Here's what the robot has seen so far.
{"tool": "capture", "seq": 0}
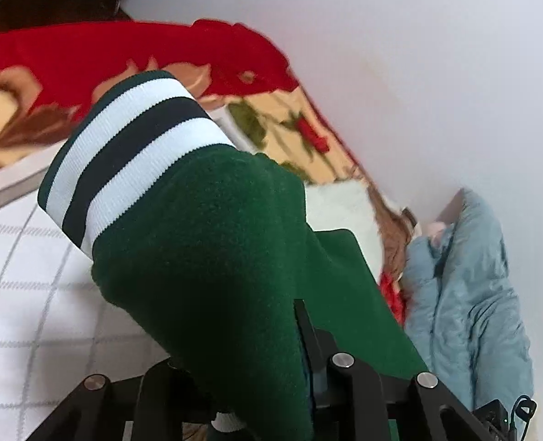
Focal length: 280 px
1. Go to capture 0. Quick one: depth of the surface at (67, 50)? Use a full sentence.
The range from the camera to the surface at (67, 50) is 0.281 m.
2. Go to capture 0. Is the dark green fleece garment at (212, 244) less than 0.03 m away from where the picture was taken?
no
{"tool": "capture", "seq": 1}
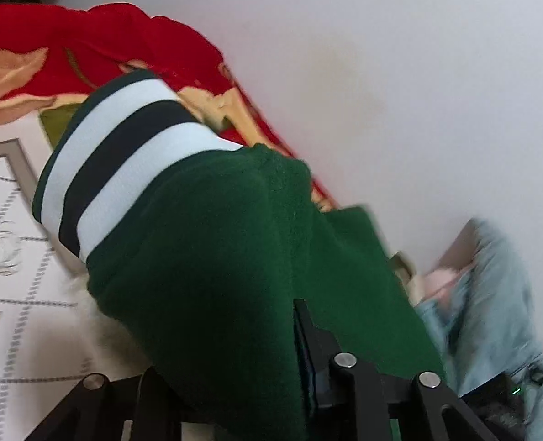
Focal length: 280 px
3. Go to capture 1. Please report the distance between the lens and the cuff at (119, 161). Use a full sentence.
Along the camera's viewing axis, the cuff at (119, 161) is 0.079 m out.
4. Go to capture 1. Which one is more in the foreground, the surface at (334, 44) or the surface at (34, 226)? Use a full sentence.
Comparing the surface at (334, 44) with the surface at (34, 226), the nearer to the camera is the surface at (34, 226).
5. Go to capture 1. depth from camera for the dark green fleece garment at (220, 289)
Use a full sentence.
Measured from the camera, the dark green fleece garment at (220, 289) is 0.065 m away.
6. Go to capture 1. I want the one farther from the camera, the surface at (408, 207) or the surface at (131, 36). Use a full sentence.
Between the surface at (408, 207) and the surface at (131, 36), the more distant from the lens is the surface at (408, 207).
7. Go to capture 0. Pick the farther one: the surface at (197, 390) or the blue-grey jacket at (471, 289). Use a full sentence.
Of the surface at (197, 390) and the blue-grey jacket at (471, 289), the one farther from the camera is the blue-grey jacket at (471, 289).
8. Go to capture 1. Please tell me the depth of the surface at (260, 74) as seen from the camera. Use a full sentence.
The surface at (260, 74) is at a depth of 0.700 m.
